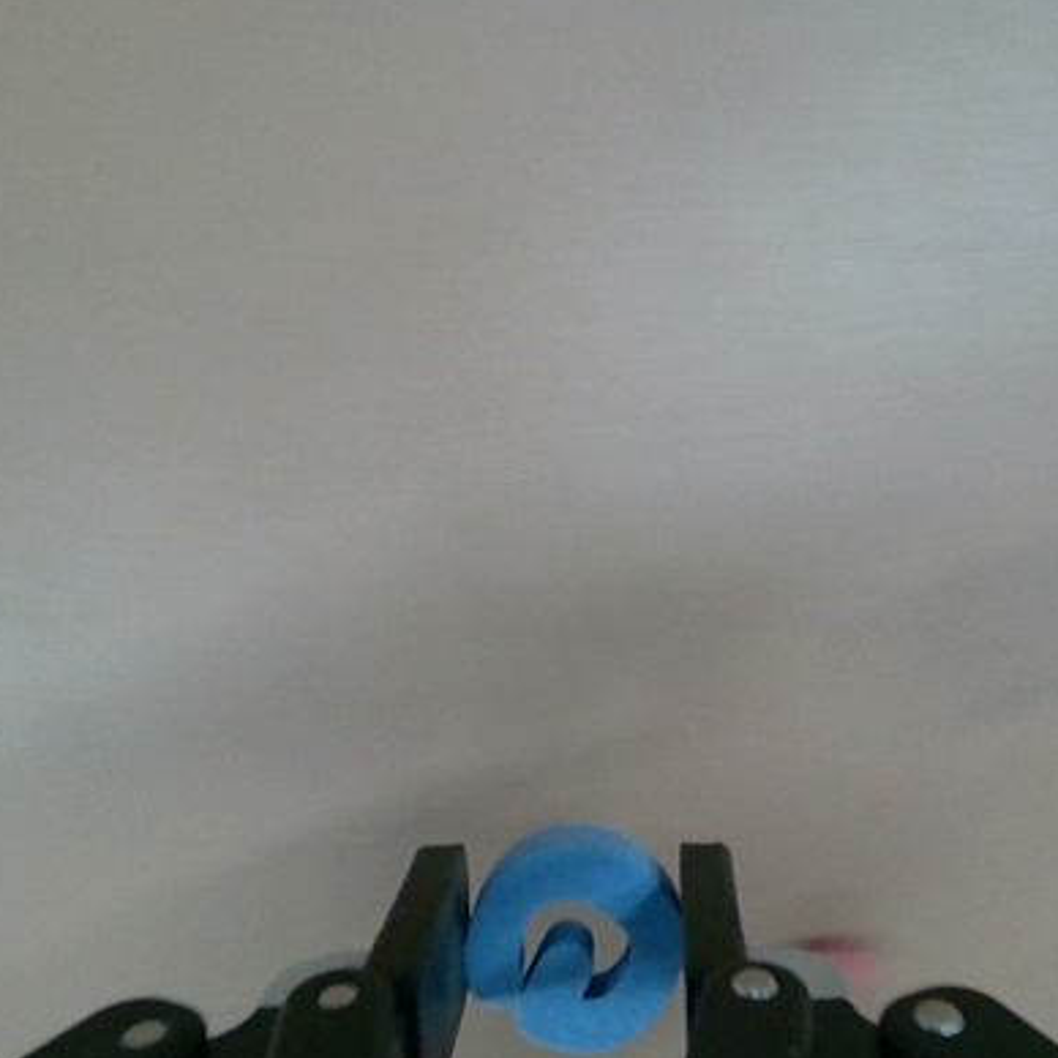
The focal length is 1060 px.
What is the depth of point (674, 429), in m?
0.243
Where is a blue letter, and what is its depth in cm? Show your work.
Position in the image: (573, 944)
Edges: (575, 827), (575, 1053)
Apparent size = 1053 − 827 = 226 px
True size ≈ 3.1 cm
Depth = focal length × true size / apparent size = 1060 × 3.1 / 226 = 14.5 cm
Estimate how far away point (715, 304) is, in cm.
24.0
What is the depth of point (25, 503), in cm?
25.1
